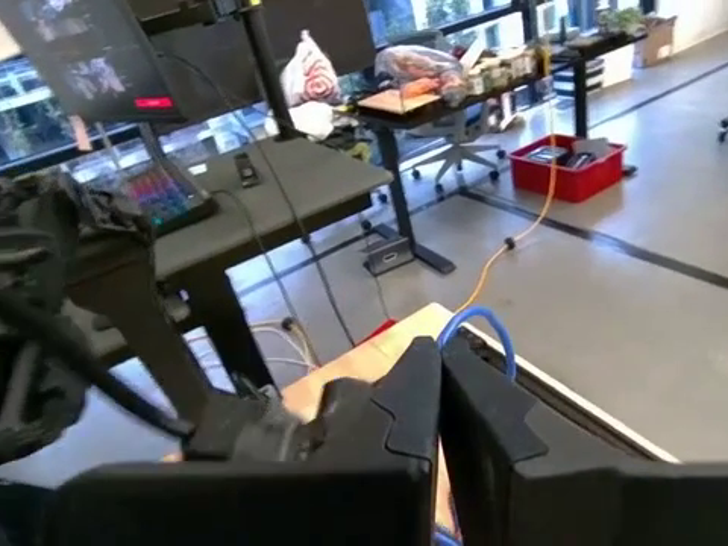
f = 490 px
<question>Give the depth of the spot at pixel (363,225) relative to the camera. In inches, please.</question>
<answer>121.3</answer>
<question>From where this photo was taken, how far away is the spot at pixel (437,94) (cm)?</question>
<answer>211.2</answer>
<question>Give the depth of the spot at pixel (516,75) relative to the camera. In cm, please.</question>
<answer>220.2</answer>
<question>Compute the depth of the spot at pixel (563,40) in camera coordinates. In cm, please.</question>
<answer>254.6</answer>
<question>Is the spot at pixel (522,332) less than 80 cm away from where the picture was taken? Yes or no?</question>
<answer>No</answer>
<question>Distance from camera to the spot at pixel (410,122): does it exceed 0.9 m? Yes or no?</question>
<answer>Yes</answer>
